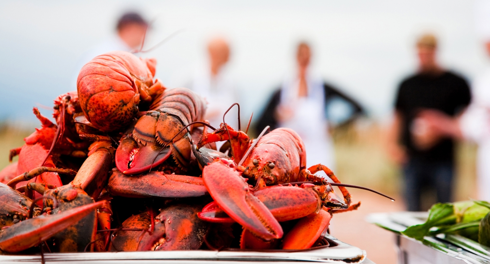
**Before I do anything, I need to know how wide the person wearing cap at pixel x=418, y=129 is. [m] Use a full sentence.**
The person wearing cap at pixel x=418, y=129 is approximately 0.45 metres in width.

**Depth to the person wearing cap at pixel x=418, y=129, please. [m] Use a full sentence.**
From the viewpoint of this photo, the person wearing cap at pixel x=418, y=129 is 3.75 metres away.

